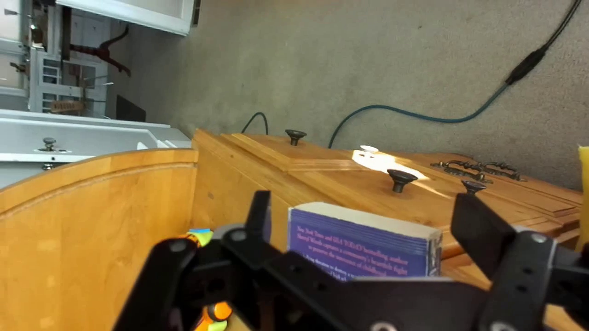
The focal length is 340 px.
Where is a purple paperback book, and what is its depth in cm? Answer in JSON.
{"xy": [354, 248], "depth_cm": 19.3}
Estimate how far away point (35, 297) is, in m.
0.403
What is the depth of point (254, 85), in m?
1.870
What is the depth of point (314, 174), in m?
0.349
